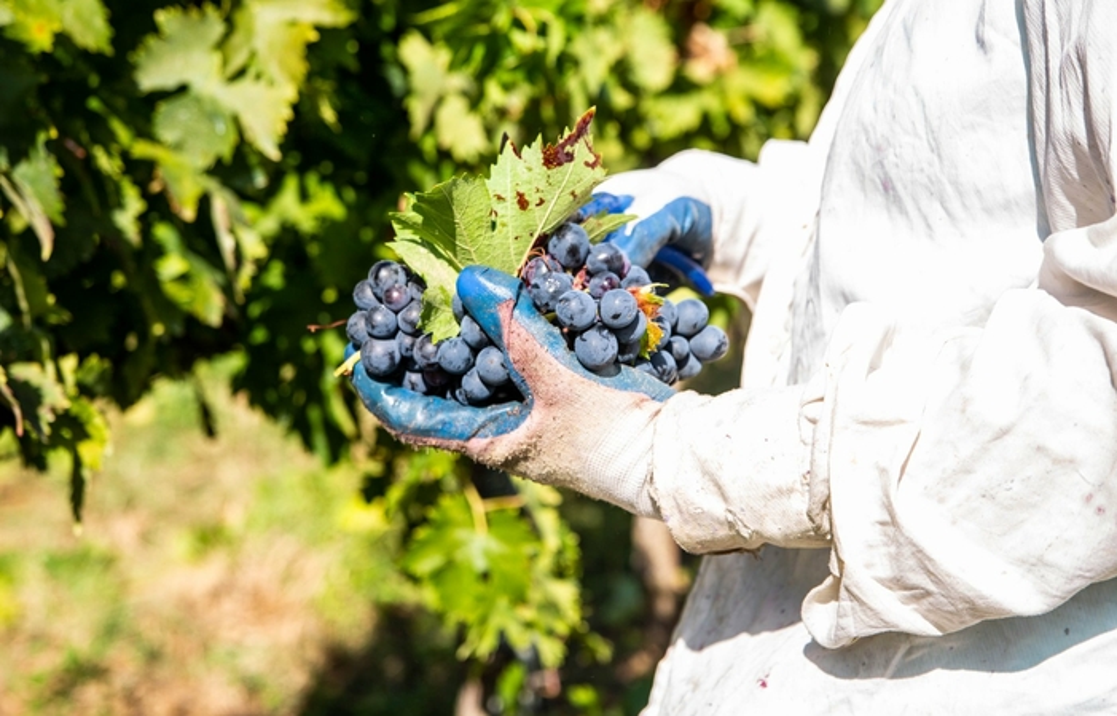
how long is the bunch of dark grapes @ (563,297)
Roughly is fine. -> roughly 8 inches
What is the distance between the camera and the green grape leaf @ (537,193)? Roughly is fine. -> roughly 37 inches
